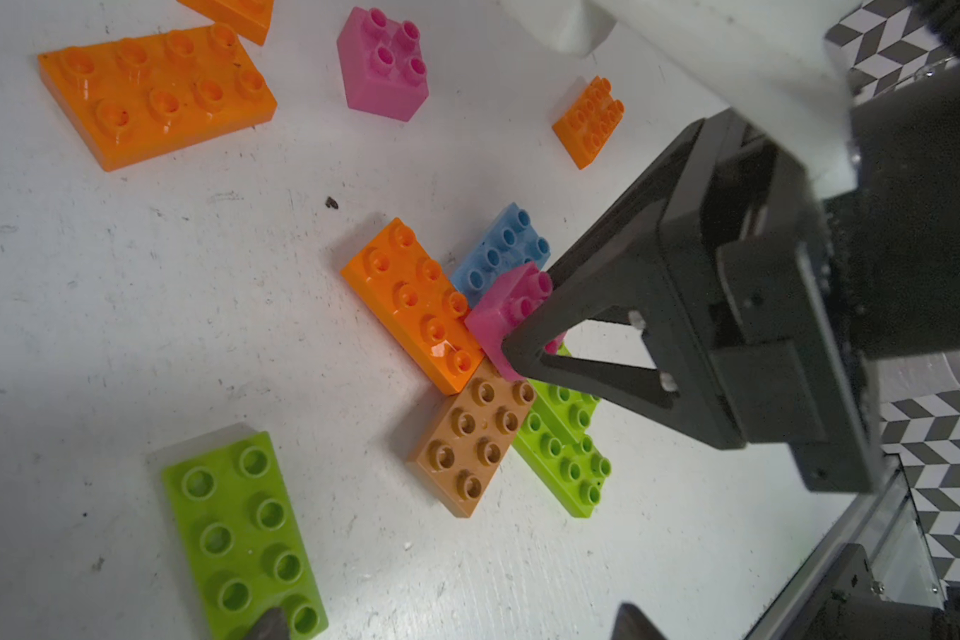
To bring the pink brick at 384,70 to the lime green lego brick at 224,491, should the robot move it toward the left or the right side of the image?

Left

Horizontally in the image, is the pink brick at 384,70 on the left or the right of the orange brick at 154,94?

Right

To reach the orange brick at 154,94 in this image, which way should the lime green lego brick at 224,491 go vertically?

Up

